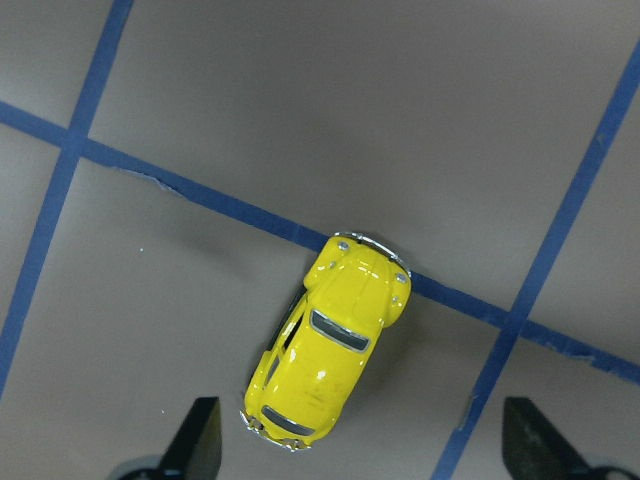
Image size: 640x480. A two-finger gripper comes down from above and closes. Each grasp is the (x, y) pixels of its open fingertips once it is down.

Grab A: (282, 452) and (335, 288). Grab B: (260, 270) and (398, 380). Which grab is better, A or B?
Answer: B

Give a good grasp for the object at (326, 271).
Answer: [[262, 316], [376, 378]]

